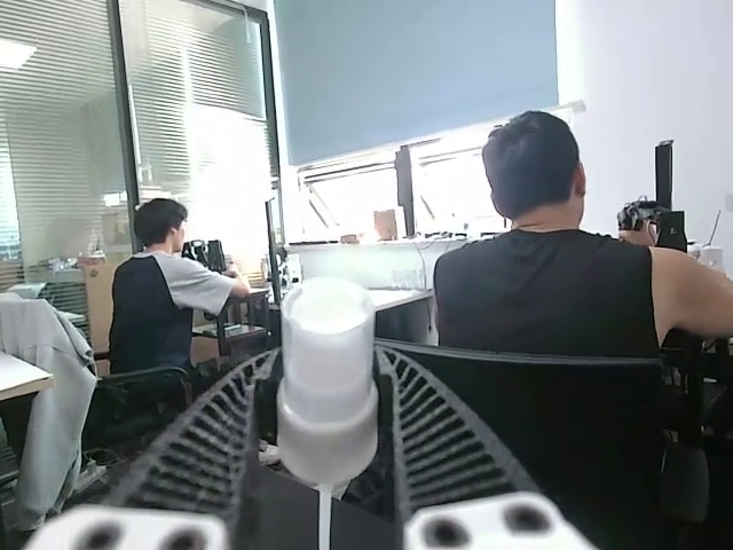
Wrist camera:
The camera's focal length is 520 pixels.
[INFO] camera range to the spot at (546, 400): 0.63 m.
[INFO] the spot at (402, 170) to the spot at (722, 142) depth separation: 0.87 m.
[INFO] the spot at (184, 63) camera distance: 2.95 m.
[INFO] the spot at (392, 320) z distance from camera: 2.45 m.
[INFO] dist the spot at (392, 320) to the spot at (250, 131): 1.57 m.
